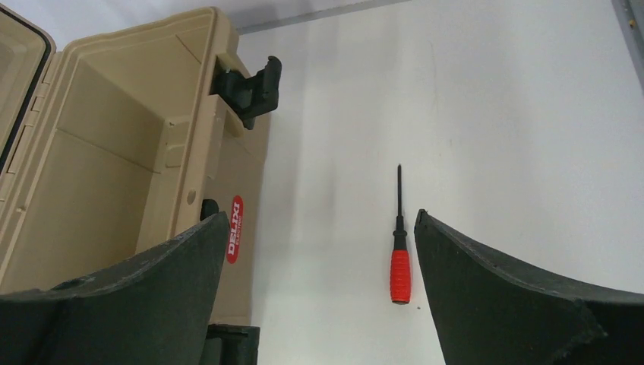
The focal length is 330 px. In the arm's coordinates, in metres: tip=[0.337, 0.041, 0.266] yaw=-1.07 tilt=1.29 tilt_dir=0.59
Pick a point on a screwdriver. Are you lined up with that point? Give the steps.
Screwdriver: at (401, 271)
Spot straight below the gripper: (386, 277)
Offset right in the image ≈ 0.018 m
Offset up in the image ≈ 0.004 m
Image right, in the arm's axes = (cos(yaw), sin(yaw)) = (cos(-1.07), sin(-1.07)) = (0.480, -0.877)
Image up, in the arm's axes = (-sin(yaw), cos(yaw)) = (0.877, 0.480)
Move = offset right * image right + offset up * image up = 0.018 * (0.480, -0.877) + 0.004 * (0.877, 0.480) = (0.012, -0.014) m
New position = tip + move = (0.337, 0.041) + (0.012, -0.014) = (0.349, 0.027) m
Distance to move = sqrt(0.012^2 + (-0.014)^2) = 0.018 m
Lined up (within 0.02 m)? 0.018 < 0.02, so yes
